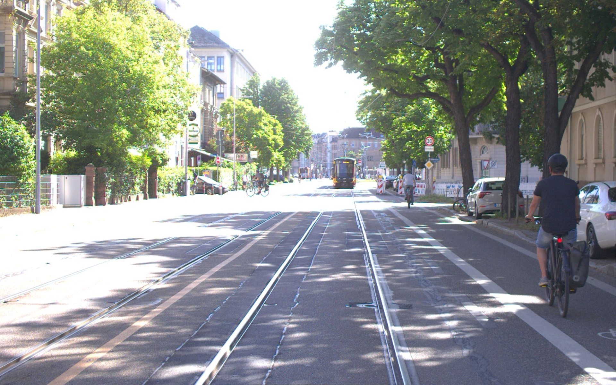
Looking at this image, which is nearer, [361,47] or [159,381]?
[159,381]

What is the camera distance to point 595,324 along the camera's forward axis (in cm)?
1181

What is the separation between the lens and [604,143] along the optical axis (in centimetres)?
4177

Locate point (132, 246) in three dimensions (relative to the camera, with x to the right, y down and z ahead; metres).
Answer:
(-3.64, 1.21, 23.10)

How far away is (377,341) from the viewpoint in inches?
400

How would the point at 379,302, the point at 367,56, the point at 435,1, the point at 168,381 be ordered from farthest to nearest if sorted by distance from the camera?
the point at 367,56 → the point at 435,1 → the point at 379,302 → the point at 168,381

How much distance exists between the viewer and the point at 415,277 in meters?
16.6

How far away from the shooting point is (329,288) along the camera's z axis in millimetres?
14924

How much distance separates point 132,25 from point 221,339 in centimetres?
4171

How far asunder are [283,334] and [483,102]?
3991 cm

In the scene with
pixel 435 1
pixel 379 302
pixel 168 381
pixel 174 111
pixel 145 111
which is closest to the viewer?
pixel 168 381

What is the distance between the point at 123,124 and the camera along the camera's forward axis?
48.9 m

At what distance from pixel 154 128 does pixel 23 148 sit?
1620cm

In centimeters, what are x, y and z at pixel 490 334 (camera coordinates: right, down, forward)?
(181, 142, 1079)

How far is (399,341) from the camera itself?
10.4 m

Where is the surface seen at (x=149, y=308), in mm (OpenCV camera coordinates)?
(-1796, 1364, 12599)

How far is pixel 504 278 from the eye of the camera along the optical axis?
16875 mm

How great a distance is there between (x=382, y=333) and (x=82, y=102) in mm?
40571

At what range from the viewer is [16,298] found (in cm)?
1370

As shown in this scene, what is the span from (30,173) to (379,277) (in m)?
22.2

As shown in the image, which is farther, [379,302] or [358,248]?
[358,248]

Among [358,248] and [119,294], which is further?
[358,248]

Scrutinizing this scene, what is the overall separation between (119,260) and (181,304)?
6.74m
